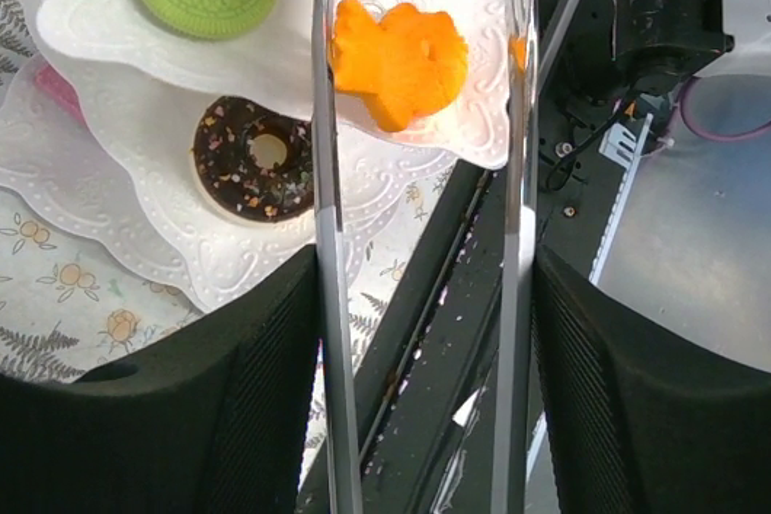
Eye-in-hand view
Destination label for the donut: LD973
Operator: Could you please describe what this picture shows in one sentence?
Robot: A gripper with two long fingers is held over white, embossed scalloped trays holding a chocolate-coloured donut with sprinkles, an orange flower-like item and a round green item.
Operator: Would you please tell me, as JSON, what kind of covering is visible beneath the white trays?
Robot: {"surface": "light covering", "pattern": "printed flowers and fern-like leaves"}
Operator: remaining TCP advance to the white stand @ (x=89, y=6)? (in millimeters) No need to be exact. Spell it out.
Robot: sixty-seven millimetres
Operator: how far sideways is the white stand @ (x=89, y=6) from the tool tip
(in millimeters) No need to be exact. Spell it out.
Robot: left ninety-seven millimetres
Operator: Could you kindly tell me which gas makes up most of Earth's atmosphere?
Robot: Nitrogen makes up most of Earth's atmosphere, at about 78 percent.
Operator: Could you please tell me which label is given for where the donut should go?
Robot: LD973
